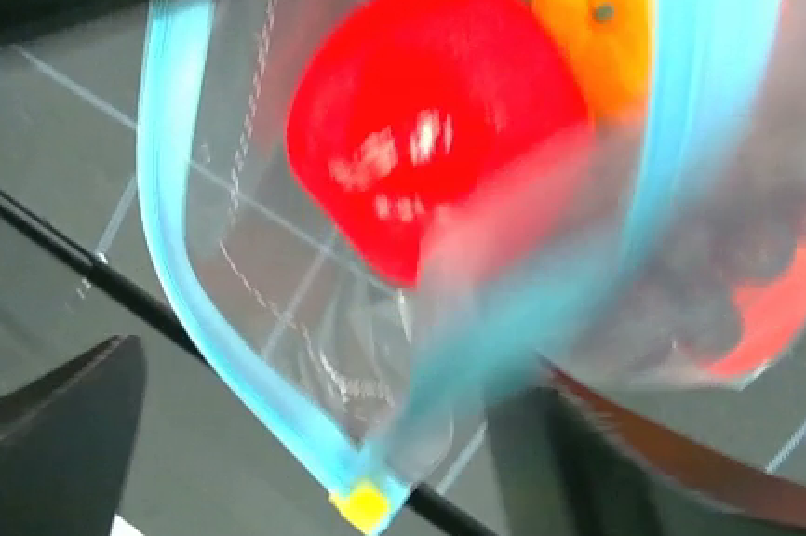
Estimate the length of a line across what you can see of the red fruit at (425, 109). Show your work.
True size ≈ 5.2 cm
Edges: (345, 20), (487, 178)
Size in the image = √((487 - 345)² + (178 - 20)²) = 212 px
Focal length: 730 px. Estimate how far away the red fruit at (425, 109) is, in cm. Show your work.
Distance from the camera = focal length · true size / size in the image = 730 · 5.2 / 212 = 17.9 cm
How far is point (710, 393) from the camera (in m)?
0.306
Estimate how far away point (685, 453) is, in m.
0.091
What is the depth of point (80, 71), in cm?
37.5
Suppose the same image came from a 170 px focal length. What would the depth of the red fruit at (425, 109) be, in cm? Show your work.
Distance from the camera = focal length · true size / size in the image = 170 · 5.2 / 212 = 4.2 cm
